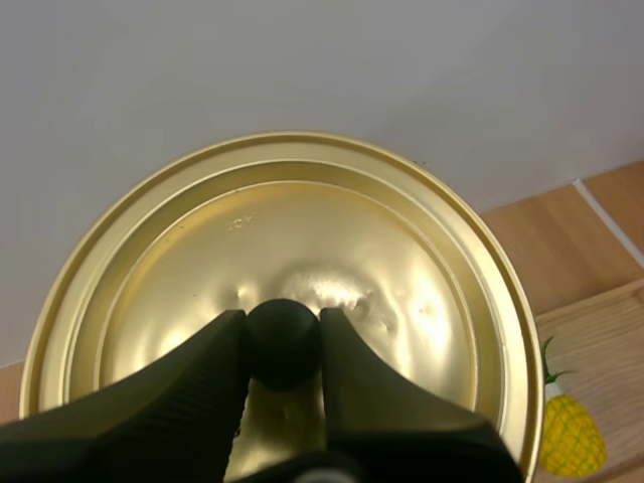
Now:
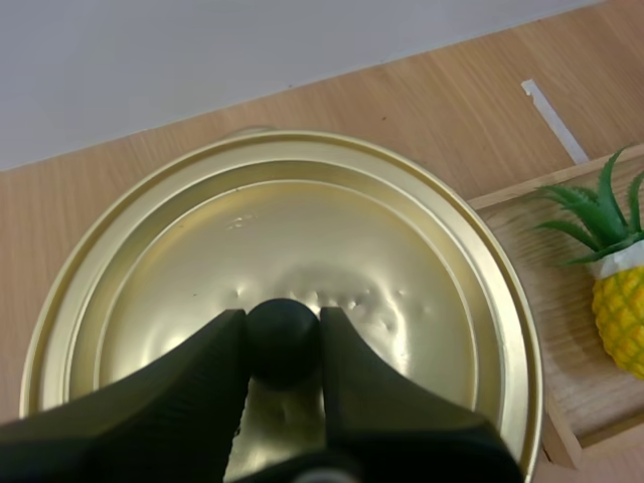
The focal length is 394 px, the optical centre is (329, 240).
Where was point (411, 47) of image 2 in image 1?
hidden
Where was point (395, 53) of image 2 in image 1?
hidden
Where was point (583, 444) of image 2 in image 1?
out of view
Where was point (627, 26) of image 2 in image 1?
[561, 211]
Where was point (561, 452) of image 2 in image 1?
out of view
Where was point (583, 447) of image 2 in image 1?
out of view
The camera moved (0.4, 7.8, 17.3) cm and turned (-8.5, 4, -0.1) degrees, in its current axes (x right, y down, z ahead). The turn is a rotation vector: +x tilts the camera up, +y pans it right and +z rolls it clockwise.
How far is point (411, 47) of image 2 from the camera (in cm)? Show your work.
In image 1: hidden, so can't triangulate
Depth ≈ 32.9 cm
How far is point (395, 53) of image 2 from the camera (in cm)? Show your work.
In image 1: hidden, so can't triangulate
Depth ≈ 32.8 cm
